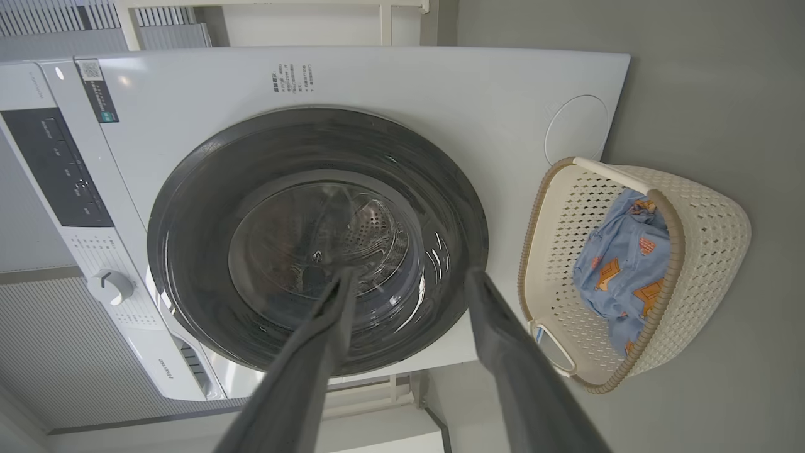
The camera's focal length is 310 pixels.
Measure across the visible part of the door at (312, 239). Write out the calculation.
Physical span ~ 43.2 cm
Edges: (149, 225), (487, 255)
Apparent span = sqrt((487 - 149)**2 + (255 - 225)**2) = 339 px
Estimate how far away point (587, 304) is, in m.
0.45
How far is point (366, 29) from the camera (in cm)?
101.7
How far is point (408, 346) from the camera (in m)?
0.55
